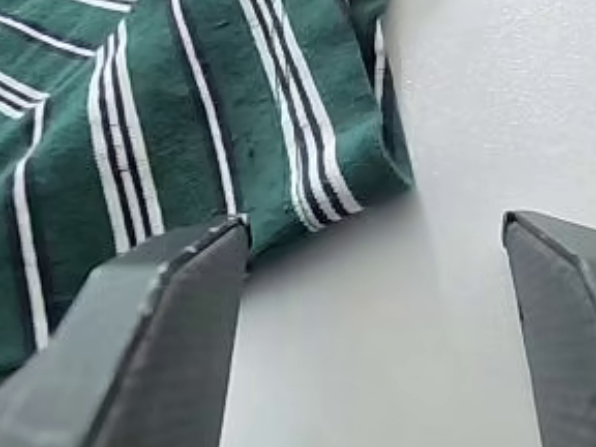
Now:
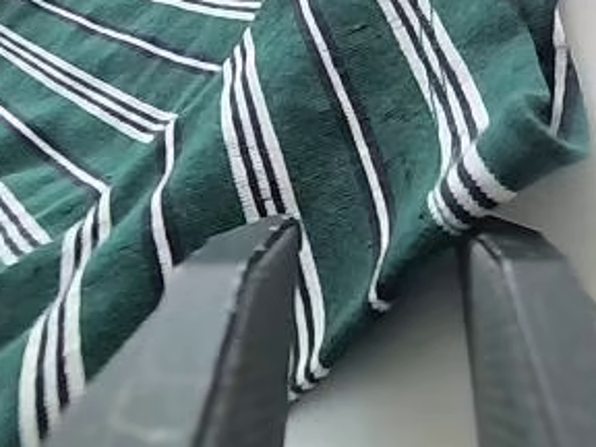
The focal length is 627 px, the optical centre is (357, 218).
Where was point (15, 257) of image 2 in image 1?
out of view
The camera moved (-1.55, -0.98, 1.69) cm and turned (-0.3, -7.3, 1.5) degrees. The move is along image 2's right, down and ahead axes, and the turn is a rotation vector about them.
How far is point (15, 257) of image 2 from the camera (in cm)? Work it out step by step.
Same point in image 1: out of view, so can't triangulate
Estimated depth ≈ 17.5 cm
